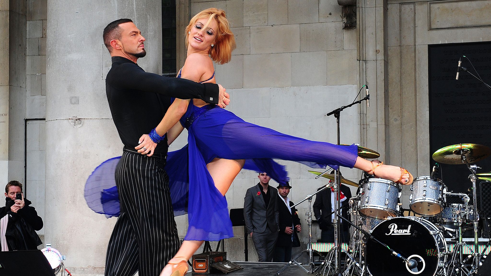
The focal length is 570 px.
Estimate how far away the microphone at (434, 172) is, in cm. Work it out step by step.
Opposite edges: (436, 162), (434, 179)
Real span across the view ≈ 21.4 cm
Span in pixels = sqrt((436 - 434)^2 + (179 - 162)^2) = 17 px
Distance from the camera = focal length * real span / span in pixels = 570 * 21.4 / 17 = 717.5 cm
